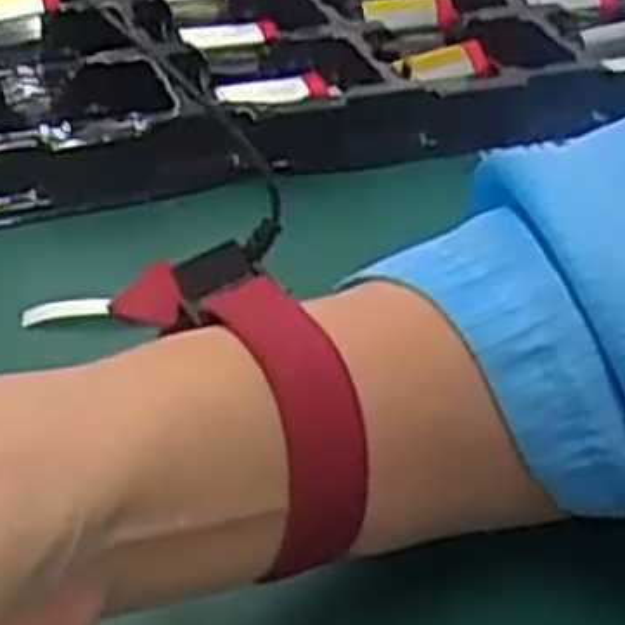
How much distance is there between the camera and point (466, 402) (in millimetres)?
281

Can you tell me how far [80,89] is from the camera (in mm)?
513

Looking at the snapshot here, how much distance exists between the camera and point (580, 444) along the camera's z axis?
0.290 meters

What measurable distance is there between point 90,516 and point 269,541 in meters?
0.050

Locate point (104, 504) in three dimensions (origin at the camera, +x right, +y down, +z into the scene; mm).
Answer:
(-36, 33, 227)

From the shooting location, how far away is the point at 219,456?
0.245m

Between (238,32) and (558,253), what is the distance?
0.313 meters

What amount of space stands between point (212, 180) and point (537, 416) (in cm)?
21.9

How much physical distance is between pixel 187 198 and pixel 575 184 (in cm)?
19.1

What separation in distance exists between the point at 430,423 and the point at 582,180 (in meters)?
0.079

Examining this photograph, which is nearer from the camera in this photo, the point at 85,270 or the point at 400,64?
the point at 85,270

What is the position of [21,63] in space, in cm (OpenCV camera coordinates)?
(-12.7, -10.9, 55.7)

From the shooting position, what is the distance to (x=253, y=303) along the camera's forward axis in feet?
0.891

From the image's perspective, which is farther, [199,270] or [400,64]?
[400,64]

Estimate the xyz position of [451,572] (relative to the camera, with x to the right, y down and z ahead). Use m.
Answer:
(0.032, 0.061, 0.314)

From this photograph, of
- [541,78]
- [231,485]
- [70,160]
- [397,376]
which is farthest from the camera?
[541,78]

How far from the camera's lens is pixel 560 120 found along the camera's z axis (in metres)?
0.513

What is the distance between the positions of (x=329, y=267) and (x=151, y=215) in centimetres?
7.4

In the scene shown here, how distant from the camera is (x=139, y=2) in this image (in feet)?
1.957

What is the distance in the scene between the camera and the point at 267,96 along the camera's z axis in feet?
1.711

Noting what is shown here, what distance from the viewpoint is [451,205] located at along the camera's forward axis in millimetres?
507

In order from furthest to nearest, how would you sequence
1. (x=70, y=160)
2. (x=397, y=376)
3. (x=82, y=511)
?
(x=70, y=160)
(x=397, y=376)
(x=82, y=511)

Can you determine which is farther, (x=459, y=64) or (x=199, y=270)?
(x=459, y=64)
